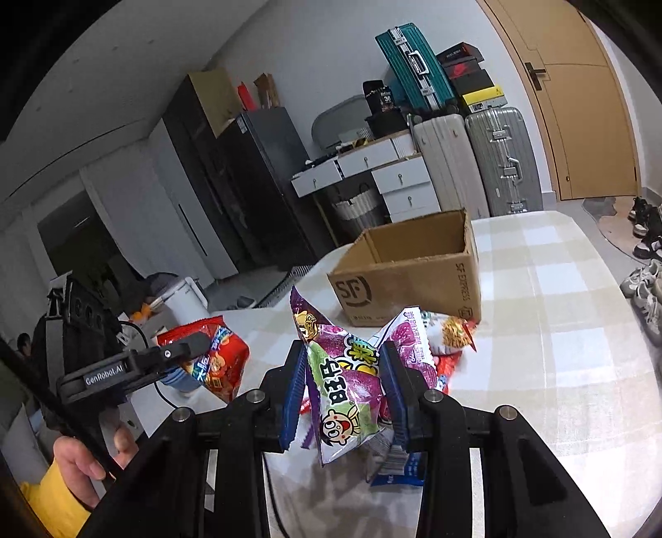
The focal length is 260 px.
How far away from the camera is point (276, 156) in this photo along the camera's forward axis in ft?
6.78

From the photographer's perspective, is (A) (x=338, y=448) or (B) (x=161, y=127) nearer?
(A) (x=338, y=448)

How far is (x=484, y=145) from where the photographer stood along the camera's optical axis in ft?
4.23

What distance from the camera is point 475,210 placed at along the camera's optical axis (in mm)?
1599

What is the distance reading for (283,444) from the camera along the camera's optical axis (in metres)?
0.06

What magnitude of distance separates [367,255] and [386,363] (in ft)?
1.34

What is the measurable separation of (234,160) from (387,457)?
268.2 cm

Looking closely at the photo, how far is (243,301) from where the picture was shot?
226.3 cm

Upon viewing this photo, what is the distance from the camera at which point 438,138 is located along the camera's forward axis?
4.611 ft

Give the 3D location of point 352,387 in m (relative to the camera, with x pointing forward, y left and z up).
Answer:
(0.114, -0.004, -0.048)

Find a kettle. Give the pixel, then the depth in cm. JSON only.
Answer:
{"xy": [182, 298], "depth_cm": 97.1}

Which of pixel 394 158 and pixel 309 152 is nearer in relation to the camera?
pixel 394 158

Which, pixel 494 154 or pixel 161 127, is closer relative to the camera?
pixel 494 154

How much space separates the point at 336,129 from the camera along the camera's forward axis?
2.02m

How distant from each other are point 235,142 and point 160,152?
1.86 m

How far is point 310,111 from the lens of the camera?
2.08 m

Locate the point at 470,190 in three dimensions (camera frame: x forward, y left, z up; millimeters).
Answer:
(1534, -891, 669)

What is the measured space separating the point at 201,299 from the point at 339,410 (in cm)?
127.2
